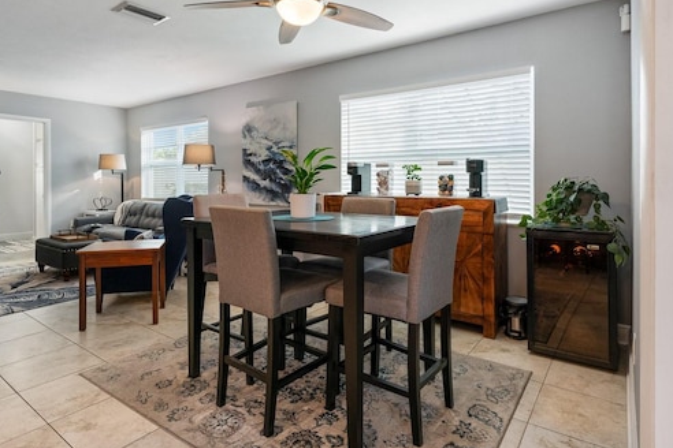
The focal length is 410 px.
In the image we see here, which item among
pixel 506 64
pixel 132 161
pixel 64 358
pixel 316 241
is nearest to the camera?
pixel 316 241

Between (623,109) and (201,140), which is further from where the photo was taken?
(201,140)

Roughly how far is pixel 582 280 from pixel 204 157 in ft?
14.6

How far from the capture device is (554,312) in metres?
2.69

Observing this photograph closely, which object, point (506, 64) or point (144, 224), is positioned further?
point (144, 224)

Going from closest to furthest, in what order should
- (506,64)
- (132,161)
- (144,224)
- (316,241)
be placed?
(316,241) → (506,64) → (144,224) → (132,161)

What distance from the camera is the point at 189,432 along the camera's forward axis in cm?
189

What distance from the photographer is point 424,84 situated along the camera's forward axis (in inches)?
146

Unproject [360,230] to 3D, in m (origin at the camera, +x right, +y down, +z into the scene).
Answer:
(0.11, 0.02, 1.88)

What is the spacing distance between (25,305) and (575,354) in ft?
14.7

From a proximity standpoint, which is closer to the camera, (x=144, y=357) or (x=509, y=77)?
(x=144, y=357)

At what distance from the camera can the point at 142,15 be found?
3083 millimetres

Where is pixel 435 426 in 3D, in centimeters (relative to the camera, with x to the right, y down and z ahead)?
(46, 94, 197)

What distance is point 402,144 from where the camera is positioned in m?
3.98

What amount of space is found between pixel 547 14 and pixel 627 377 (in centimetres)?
259

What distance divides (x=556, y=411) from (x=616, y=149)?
1.88 metres

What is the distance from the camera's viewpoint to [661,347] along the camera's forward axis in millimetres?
878

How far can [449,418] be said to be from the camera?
2035 millimetres

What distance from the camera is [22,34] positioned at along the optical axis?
354cm

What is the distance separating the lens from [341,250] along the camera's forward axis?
1.74m

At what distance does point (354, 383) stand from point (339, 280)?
0.52 meters

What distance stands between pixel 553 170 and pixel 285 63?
2.96 meters

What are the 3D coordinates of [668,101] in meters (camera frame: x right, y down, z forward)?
(0.67, -0.25, 0.82)
